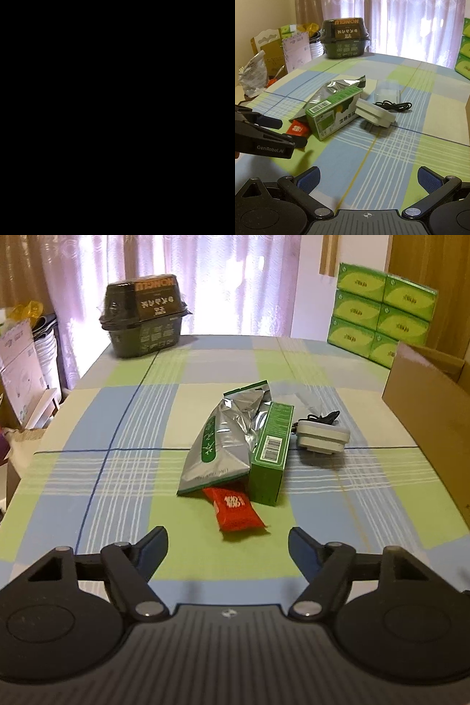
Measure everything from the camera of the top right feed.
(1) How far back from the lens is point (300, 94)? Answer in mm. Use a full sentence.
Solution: Relative to the camera, point (300, 94) sits at a depth of 414 mm.
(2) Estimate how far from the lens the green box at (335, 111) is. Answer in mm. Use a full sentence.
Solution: From where the picture was taken, the green box at (335, 111) is about 268 mm away.
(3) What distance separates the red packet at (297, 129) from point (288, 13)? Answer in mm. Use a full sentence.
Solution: From the red packet at (297, 129) to point (288, 13) it is 2049 mm.
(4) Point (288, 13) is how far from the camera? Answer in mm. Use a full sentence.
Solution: Point (288, 13) is at a depth of 1558 mm.
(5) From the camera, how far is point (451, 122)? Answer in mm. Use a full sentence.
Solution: The z-distance from the camera to point (451, 122) is 288 mm.
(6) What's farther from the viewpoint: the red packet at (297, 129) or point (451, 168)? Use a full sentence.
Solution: Comparing the red packet at (297, 129) with point (451, 168), the object at greater depth is the red packet at (297, 129).
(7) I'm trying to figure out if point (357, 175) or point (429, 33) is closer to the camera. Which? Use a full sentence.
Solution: Between point (357, 175) and point (429, 33), the one more in the foreground is point (357, 175).
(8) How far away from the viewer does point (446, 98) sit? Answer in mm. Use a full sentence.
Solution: In this image, the depth of point (446, 98) is roughly 364 mm.
